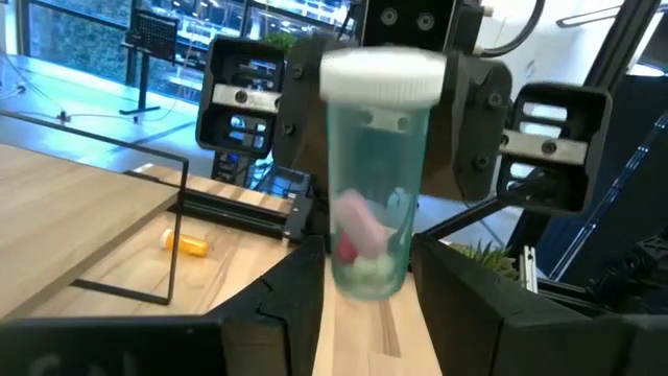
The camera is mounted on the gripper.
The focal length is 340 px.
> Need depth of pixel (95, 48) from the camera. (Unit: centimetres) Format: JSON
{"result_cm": 355.2}
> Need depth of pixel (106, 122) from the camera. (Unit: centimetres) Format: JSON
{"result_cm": 323.0}
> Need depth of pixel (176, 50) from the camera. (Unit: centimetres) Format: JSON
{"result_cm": 352.2}
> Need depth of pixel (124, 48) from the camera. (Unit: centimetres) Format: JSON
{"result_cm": 355.3}
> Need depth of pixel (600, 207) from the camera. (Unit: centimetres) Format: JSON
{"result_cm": 249.7}
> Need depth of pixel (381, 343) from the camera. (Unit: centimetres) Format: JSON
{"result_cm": 43.2}
